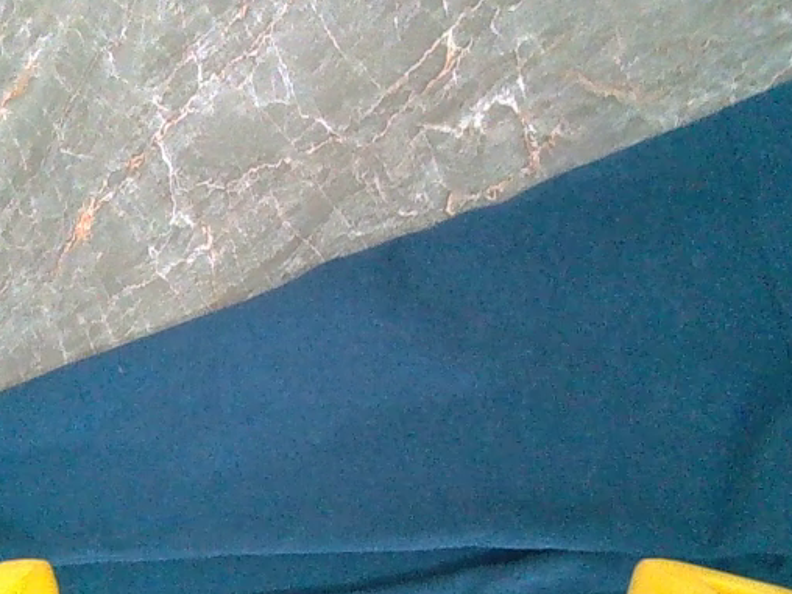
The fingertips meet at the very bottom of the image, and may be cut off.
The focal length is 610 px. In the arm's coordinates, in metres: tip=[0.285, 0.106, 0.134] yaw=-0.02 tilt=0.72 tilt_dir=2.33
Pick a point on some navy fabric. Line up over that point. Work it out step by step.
Navy fabric: at (459, 459)
Going straight down, the gripper lands at: (535, 483)
Offset right in the image ≈ -0.025 m
Offset up in the image ≈ 0.005 m
Image right, in the arm's axes = (cos(yaw), sin(yaw)) = (cos(-0.02), sin(-0.02)) = (1.000, -0.020)
Image up, in the arm's axes = (-sin(yaw), cos(yaw)) = (0.020, 1.000)
Move = offset right * image right + offset up * image up = -0.025 * (1.000, -0.020) + 0.005 * (0.020, 1.000) = (-0.025, 0.005) m
Target = tip + move = (0.285, 0.106) + (-0.025, 0.005) = (0.260, 0.111) m
Distance to move = sqrt((-0.025)^2 + 0.005^2) = 0.025 m
Lined up before the move (within 0.02 m)? 0.025 >= 0.02, so no
